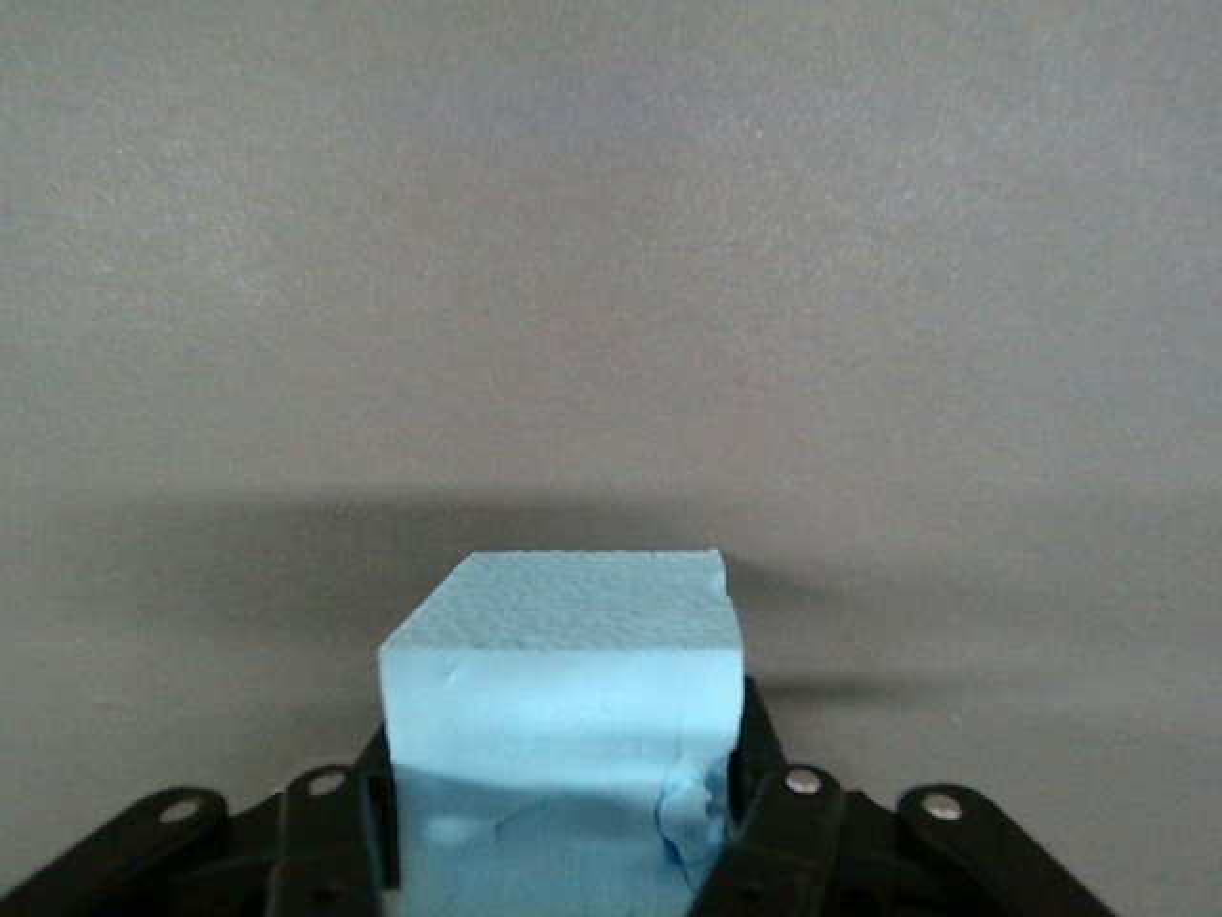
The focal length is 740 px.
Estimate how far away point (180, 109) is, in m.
0.16
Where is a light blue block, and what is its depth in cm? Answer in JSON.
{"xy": [562, 688], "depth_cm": 11.6}
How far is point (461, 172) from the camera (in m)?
0.16
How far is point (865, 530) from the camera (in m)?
0.16
